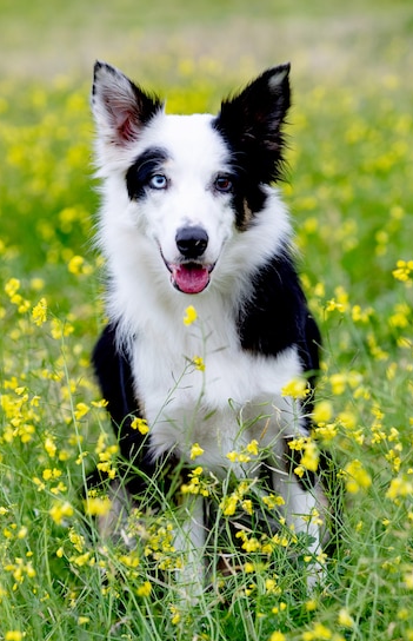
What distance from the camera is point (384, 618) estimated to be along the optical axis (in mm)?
2268

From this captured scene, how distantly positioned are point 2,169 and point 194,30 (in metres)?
7.99

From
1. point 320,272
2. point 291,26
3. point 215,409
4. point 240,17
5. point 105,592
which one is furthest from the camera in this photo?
point 240,17

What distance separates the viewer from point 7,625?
238cm

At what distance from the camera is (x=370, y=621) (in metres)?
2.24

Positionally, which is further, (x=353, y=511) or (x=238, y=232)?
(x=238, y=232)

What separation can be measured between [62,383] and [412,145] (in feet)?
15.5

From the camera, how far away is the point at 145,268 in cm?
334

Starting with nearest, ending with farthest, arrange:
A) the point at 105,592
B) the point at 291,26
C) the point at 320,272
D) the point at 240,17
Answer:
the point at 105,592, the point at 320,272, the point at 291,26, the point at 240,17

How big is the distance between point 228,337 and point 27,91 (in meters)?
8.73

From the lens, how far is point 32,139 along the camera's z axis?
7.75m

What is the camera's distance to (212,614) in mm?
2550

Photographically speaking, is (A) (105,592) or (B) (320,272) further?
(B) (320,272)

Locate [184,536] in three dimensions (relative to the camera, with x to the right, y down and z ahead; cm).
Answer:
(-7, 65, 257)

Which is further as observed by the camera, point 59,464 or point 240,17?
point 240,17

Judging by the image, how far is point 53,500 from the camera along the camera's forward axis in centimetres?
265

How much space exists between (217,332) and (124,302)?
398mm

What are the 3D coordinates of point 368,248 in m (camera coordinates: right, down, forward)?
(1.11, -0.49, 5.91)

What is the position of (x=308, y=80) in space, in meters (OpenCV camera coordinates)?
(1.16, -2.71, 9.78)

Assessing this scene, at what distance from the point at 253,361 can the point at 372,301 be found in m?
2.37

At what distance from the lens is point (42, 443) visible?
306cm

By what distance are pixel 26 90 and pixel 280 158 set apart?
863 centimetres

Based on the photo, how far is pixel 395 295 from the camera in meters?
5.17
